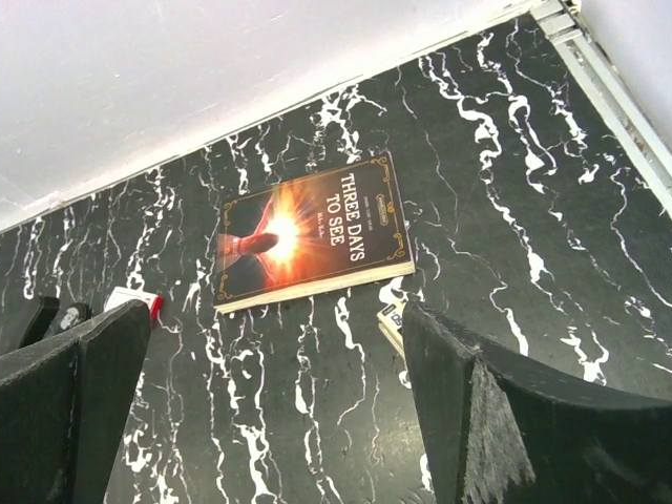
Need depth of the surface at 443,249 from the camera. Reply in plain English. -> About 445 mm.
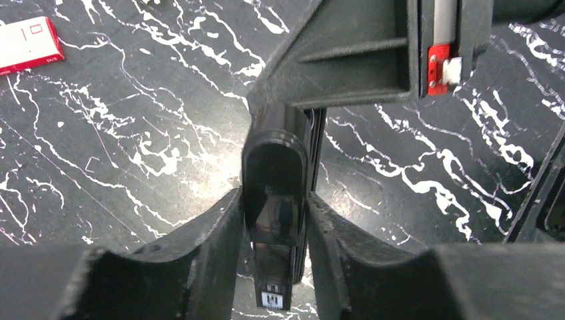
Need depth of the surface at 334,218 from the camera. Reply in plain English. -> About 105 mm.
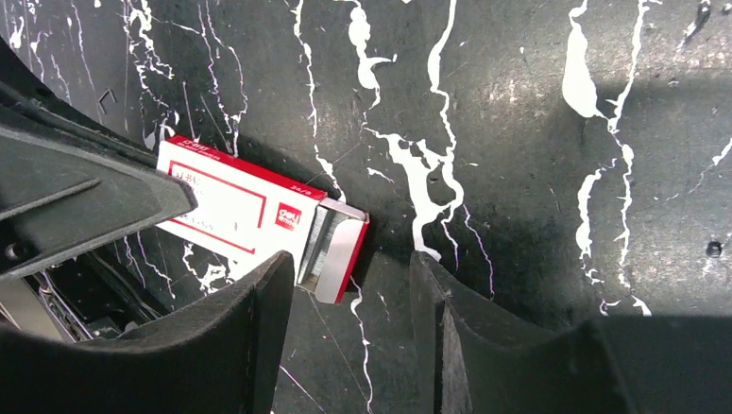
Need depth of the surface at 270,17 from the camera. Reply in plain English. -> About 163 mm.
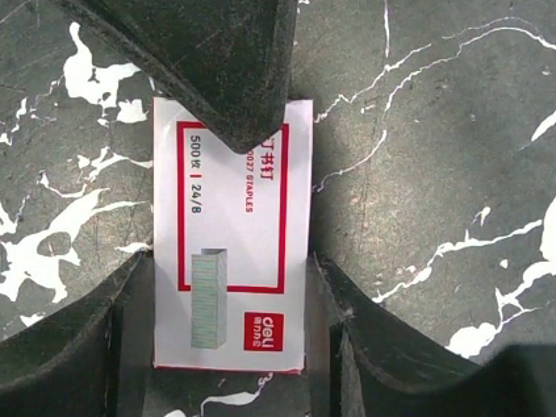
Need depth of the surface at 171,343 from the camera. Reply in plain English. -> About 144 mm.
